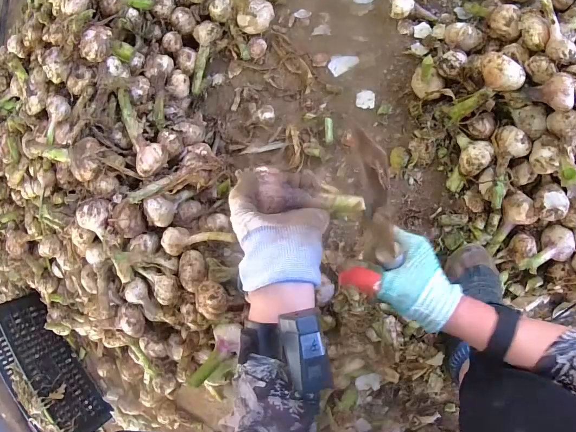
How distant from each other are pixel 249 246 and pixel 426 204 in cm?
28.1

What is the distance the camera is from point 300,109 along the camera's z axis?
48.1cm

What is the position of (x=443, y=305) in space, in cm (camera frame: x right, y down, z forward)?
(13.7, 8.4, 27.2)

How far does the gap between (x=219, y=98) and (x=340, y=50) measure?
0.209m

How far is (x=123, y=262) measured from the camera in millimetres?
438

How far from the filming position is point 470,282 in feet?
1.345

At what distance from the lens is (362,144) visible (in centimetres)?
46.1

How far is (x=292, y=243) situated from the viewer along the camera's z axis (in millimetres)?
297

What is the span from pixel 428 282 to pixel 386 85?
301 mm

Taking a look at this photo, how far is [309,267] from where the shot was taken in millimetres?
297

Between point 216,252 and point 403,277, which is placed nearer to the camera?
point 403,277

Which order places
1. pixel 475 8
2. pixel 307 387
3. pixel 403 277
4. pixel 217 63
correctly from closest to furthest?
pixel 307 387 < pixel 403 277 < pixel 475 8 < pixel 217 63

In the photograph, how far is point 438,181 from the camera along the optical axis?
44.8cm

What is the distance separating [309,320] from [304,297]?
48mm

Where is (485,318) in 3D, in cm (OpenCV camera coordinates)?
(17.3, 9.8, 25.5)

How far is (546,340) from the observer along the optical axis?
219 millimetres

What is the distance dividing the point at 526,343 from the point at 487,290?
193 mm

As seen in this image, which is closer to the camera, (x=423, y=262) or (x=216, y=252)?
(x=423, y=262)

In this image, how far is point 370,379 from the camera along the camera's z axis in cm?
45.6

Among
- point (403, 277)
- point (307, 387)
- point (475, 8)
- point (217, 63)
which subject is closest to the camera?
point (307, 387)

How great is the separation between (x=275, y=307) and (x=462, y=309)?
17.0cm

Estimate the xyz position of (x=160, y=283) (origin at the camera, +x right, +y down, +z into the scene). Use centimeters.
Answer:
(-18.8, 9.7, 45.6)
